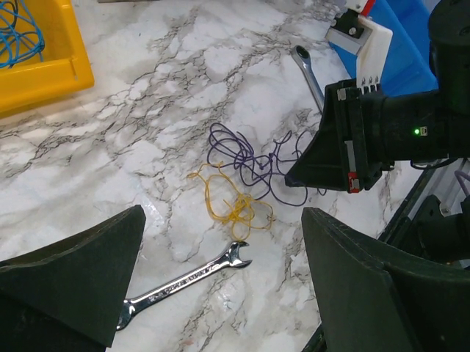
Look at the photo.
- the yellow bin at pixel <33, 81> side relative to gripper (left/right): Left.
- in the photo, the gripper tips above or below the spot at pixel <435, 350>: Above.
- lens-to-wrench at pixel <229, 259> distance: 11 inches.
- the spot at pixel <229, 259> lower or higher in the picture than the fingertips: Lower.
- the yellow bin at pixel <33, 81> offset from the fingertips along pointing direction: 5 inches.
